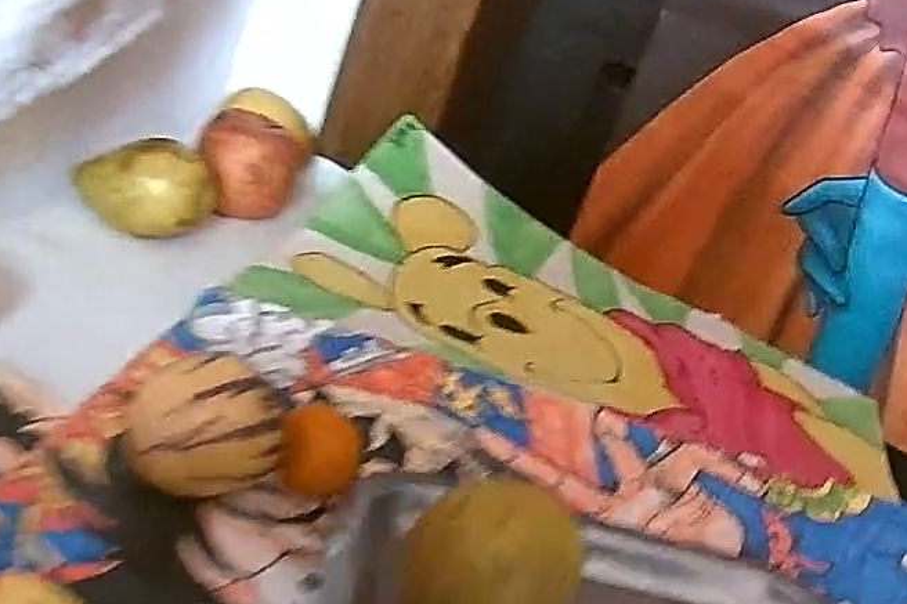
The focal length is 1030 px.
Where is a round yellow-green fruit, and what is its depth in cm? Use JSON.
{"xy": [485, 592], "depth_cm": 29.6}
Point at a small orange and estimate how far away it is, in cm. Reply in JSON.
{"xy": [322, 447], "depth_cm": 35.2}
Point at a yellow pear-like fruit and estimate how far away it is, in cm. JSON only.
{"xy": [147, 184], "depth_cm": 47.5}
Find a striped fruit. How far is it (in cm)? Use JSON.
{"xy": [202, 433], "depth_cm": 31.5}
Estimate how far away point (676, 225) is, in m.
0.834
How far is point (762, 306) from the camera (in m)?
0.843
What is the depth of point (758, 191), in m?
0.803
